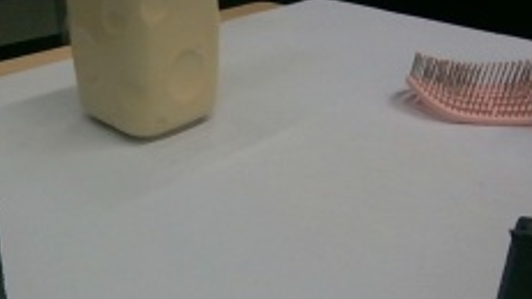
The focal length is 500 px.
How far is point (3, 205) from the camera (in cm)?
27.9
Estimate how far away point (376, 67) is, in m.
0.478
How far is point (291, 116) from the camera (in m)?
0.384
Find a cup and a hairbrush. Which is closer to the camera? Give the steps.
Cup: pixel (146, 35), depth ≈ 29.8 cm
Hairbrush: pixel (491, 86), depth ≈ 39.7 cm
Depths: 29.8 < 39.7
Answer: cup
